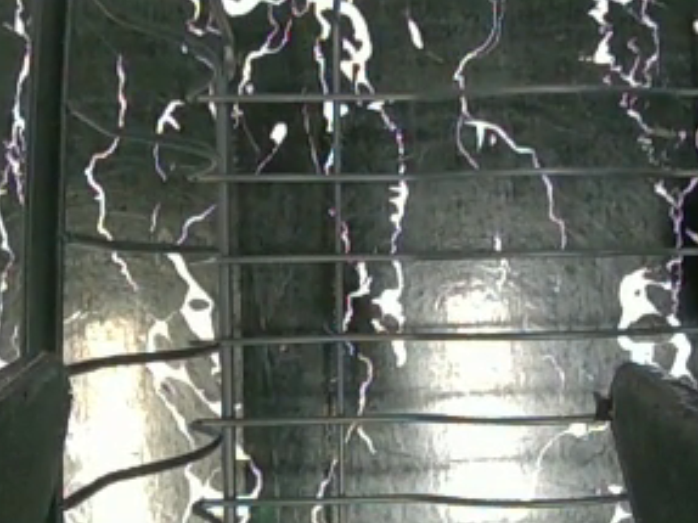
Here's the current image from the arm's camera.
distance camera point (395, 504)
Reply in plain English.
Point (395, 504) sits about 0.33 meters away.
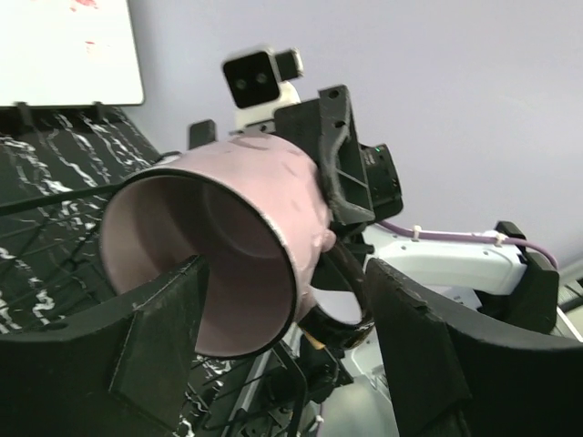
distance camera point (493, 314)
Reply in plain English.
Point (493, 314) sits about 0.42 meters away.
